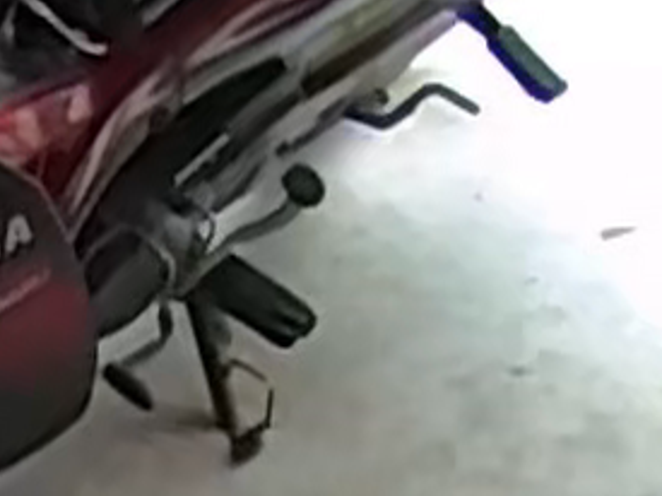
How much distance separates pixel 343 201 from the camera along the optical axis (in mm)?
2167

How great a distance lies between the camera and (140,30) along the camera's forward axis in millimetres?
1466

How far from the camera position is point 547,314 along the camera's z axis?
1.81 meters

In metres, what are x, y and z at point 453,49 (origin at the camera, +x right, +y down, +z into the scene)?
(0.130, -0.209, 1.913)

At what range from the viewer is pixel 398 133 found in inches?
80.35

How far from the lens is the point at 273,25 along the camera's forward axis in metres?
1.56

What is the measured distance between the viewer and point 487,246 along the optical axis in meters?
2.05

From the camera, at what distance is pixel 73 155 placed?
1.48 metres

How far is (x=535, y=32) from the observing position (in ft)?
7.11

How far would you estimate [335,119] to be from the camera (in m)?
2.01
